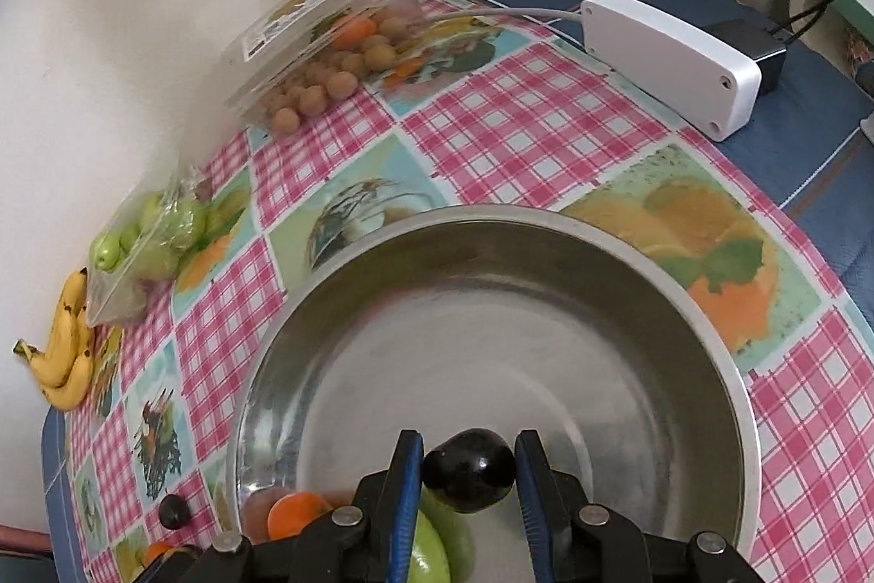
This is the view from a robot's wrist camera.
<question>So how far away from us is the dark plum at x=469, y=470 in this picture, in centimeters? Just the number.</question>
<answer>10.4</answer>
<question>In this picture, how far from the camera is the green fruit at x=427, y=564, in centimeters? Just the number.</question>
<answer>13.0</answer>
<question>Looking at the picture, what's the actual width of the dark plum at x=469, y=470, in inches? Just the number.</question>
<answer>1.0</answer>
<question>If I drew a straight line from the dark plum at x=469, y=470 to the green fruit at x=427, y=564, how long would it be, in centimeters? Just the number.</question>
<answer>5.7</answer>
